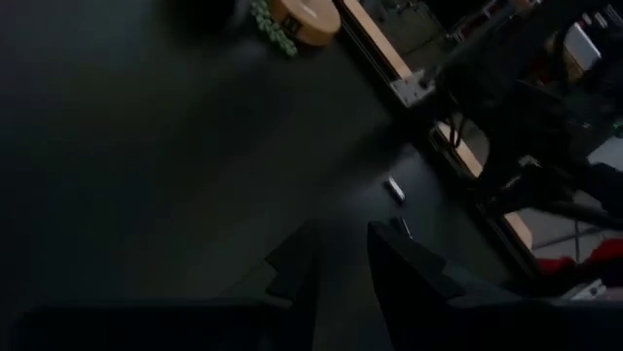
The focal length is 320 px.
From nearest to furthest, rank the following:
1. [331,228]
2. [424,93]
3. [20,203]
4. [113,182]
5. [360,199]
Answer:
1. [20,203]
2. [113,182]
3. [331,228]
4. [360,199]
5. [424,93]

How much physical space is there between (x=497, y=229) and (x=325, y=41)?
457mm

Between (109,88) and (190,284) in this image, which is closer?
(190,284)

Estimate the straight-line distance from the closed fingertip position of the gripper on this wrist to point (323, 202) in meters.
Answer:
0.258

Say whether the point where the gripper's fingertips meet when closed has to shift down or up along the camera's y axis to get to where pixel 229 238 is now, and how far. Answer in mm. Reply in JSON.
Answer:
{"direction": "down", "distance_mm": 34}

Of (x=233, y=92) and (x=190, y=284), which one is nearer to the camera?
(x=190, y=284)

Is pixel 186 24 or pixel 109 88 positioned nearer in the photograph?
pixel 109 88

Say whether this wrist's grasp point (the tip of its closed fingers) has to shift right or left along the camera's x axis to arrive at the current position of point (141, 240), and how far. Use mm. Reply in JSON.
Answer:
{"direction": "left", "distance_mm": 141}

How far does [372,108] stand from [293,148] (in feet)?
0.692

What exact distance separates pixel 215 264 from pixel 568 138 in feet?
1.059

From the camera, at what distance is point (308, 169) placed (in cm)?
37.7

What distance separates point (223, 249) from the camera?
0.272 metres

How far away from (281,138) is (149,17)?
19.5 centimetres

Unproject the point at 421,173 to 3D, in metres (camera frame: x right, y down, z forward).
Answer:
(0.181, -0.009, 0.529)

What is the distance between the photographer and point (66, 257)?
0.207 m

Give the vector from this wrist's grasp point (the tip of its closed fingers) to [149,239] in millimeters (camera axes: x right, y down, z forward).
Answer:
(-137, 28, 132)

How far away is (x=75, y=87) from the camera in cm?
26.1

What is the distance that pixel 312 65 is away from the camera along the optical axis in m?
0.486

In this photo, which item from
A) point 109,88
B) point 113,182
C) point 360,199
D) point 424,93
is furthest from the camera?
point 424,93

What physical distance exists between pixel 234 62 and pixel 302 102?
0.329ft

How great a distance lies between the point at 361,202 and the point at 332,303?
140 millimetres

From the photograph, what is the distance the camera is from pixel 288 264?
0.071 metres

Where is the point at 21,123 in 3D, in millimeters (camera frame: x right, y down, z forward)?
(-213, -40, 227)

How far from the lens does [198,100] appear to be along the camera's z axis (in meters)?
0.328

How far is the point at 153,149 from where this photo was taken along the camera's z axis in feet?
0.906

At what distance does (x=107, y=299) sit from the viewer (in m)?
0.210

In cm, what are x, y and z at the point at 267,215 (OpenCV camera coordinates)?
(-4.6, 3.7, 31.4)
